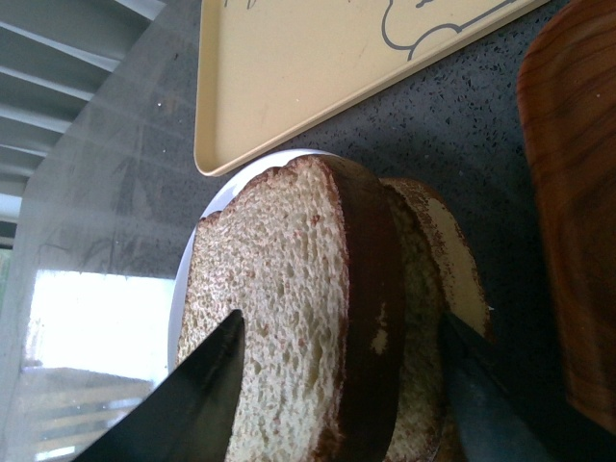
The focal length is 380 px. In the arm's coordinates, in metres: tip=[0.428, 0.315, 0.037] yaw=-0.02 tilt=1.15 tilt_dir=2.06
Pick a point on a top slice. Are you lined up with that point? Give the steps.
Top slice: at (279, 308)
Spot straight below the gripper: (338, 321)
Offset right in the image: about -0.022 m
Offset up in the image: about 0.007 m
Image right, in the arm's axes = (cos(yaw), sin(yaw)) = (cos(-0.02), sin(-0.02)) = (1.000, -0.020)
Image up, in the arm's axes = (-sin(yaw), cos(yaw)) = (0.020, 1.000)
Move = offset right * image right + offset up * image up = -0.022 * (1.000, -0.020) + 0.007 * (0.020, 1.000) = (-0.022, 0.007) m
Target = tip + move = (0.428, 0.315) + (-0.022, 0.007) = (0.406, 0.322) m
Distance to move = sqrt((-0.022)^2 + 0.007^2) = 0.023 m
Lined up (within 0.02 m)? 0.023 >= 0.02, so no
